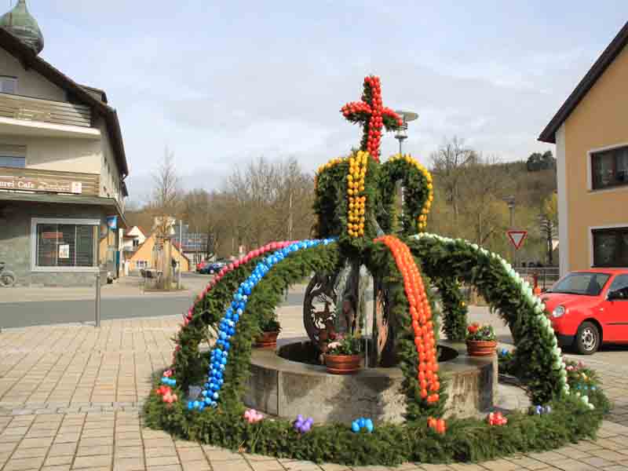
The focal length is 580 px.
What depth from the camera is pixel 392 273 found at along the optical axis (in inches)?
216

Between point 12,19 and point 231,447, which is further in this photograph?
point 12,19

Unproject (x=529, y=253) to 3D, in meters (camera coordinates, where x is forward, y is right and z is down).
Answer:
(61.06, 22.64, 1.86)

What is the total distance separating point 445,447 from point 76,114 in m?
28.0

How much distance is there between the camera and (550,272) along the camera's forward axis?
42938 mm

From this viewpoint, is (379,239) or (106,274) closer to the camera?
(379,239)

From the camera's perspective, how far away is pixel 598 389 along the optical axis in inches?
260

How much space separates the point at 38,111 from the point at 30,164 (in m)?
2.91

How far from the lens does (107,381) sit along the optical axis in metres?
7.96

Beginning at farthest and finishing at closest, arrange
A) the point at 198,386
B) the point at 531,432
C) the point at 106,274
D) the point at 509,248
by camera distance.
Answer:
the point at 509,248
the point at 106,274
the point at 198,386
the point at 531,432

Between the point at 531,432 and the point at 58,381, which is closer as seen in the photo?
the point at 531,432

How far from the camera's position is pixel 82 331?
12.9m

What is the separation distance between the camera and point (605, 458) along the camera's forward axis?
16.1 ft

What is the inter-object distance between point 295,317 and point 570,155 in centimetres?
1224

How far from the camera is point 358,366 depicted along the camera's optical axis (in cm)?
552

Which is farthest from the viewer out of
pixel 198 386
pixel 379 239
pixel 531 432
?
pixel 198 386

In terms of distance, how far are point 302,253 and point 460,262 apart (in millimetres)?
1597

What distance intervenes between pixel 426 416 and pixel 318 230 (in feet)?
8.91

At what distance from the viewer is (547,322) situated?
569 cm

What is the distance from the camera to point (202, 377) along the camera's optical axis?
263 inches

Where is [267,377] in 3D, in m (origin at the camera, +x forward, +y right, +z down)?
(5.82, -0.47, 1.42)

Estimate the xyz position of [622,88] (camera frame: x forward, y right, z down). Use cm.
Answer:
(1991, 1056, -504)

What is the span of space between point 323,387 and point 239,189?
44813 millimetres
